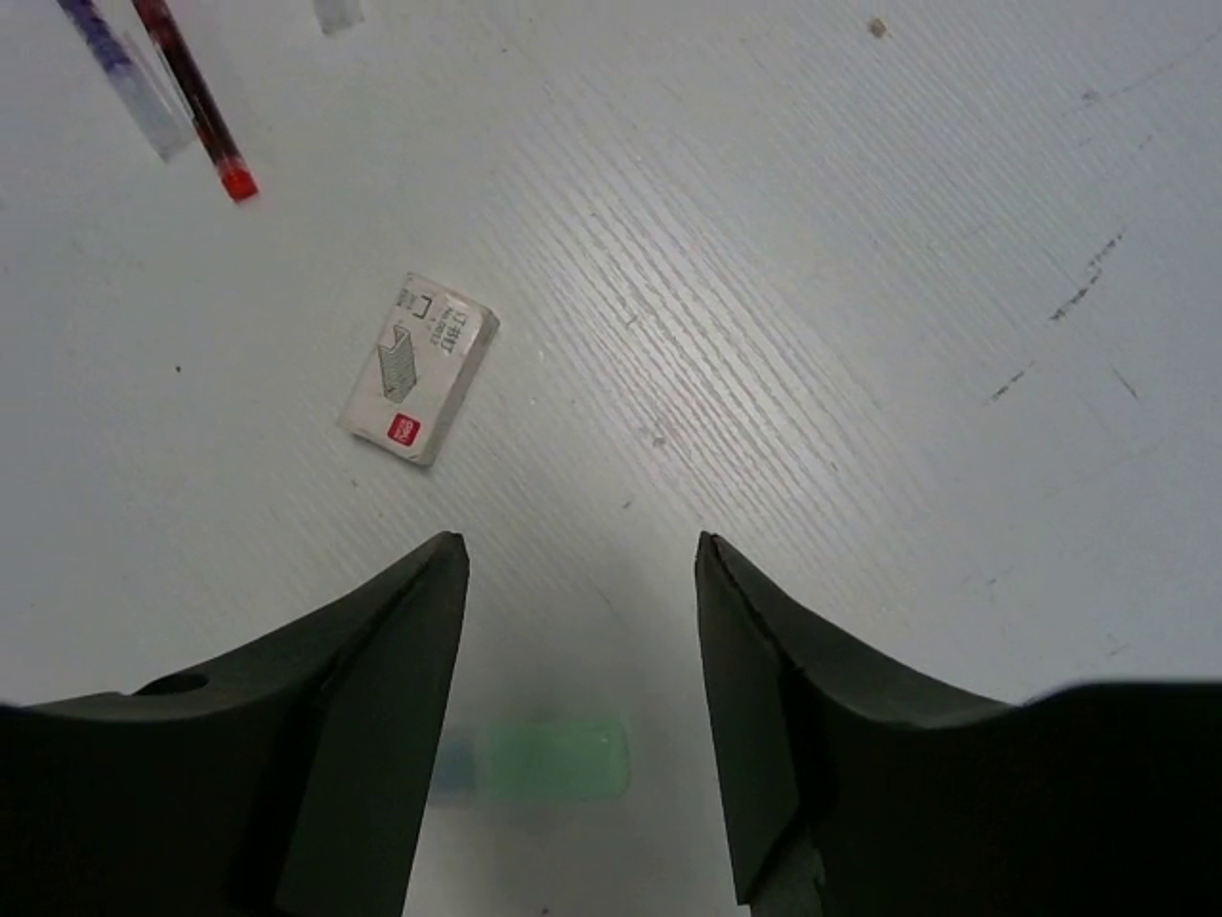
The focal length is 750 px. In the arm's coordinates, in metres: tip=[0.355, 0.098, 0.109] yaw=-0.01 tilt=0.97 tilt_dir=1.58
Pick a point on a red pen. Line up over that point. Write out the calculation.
Red pen: at (184, 75)
Spot straight below the gripper: (601, 544)
Gap right in the picture ≈ -0.143 m
Gap up in the picture ≈ 0.158 m
Picture right, in the arm's axes = (cos(yaw), sin(yaw)) = (cos(-0.01), sin(-0.01)) = (1.000, -0.010)
Picture up, in the arm's axes = (-sin(yaw), cos(yaw)) = (0.010, 1.000)
Move = gap right × picture right + gap up × picture up = -0.143 × (1.000, -0.010) + 0.158 × (0.010, 1.000) = (-0.141, 0.159) m
Goal = tip + move = (0.355, 0.098) + (-0.141, 0.159) = (0.214, 0.257) m
Distance to move = √((-0.141)² + 0.159²) = 0.213 m
Lined up to begin with (within 0.02 m)? 0.213 ≥ 0.02, so no
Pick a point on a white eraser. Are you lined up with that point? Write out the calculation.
White eraser: at (413, 383)
Spot straight below the gripper: (601, 544)
Gap right in the picture ≈ -0.058 m
Gap up in the picture ≈ 0.050 m
Picture right, in the arm's axes = (cos(yaw), sin(yaw)) = (cos(-0.01), sin(-0.01)) = (1.000, -0.010)
Picture up, in the arm's axes = (-sin(yaw), cos(yaw)) = (0.010, 1.000)
Move = gap right × picture right + gap up × picture up = -0.058 × (1.000, -0.010) + 0.050 × (0.010, 1.000) = (-0.058, 0.051) m
Goal = tip + move = (0.355, 0.098) + (-0.058, 0.051) = (0.297, 0.149) m
Distance to move = √((-0.058)² + 0.051²) = 0.077 m
Lined up (within 0.02 m)? 0.077 ≥ 0.02, so no
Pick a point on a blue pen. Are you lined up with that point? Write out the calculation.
Blue pen: at (163, 128)
Spot straight below the gripper: (601, 544)
Gap right in the picture ≈ -0.152 m
Gap up in the picture ≈ 0.141 m
Picture right, in the arm's axes = (cos(yaw), sin(yaw)) = (cos(-0.01), sin(-0.01)) = (1.000, -0.010)
Picture up, in the arm's axes = (-sin(yaw), cos(yaw)) = (0.010, 1.000)
Move = gap right × picture right + gap up × picture up = -0.152 × (1.000, -0.010) + 0.141 × (0.010, 1.000) = (-0.151, 0.143) m
Goal = tip + move = (0.355, 0.098) + (-0.151, 0.143) = (0.204, 0.241) m
Distance to move = √((-0.151)² + 0.143²) = 0.208 m
Lined up (within 0.02 m)? 0.208 ≥ 0.02, so no
